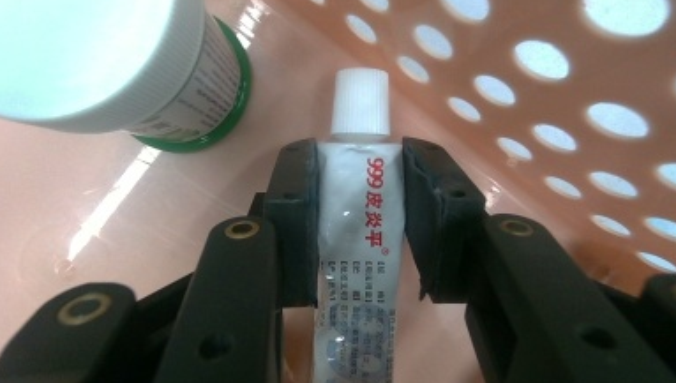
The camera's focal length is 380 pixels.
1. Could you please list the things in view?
In view are a white tube with red and dark printing, a white container with a green base, an orange-pink basket with round holes, and a black gripper.
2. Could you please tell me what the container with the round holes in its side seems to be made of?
It seems to be made of plastic.
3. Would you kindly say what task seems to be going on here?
The gripper seems to be picking up or putting down an item in a basket.
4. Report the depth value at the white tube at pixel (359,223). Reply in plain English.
The white tube at pixel (359,223) appears at a camera distance of 89 millimeters.
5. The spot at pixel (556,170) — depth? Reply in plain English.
The z-distance from the camera to the spot at pixel (556,170) is 85 millimeters.
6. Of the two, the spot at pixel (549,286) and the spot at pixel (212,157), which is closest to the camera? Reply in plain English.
Out of the spot at pixel (549,286) and the spot at pixel (212,157), closest to the camera is the spot at pixel (549,286).
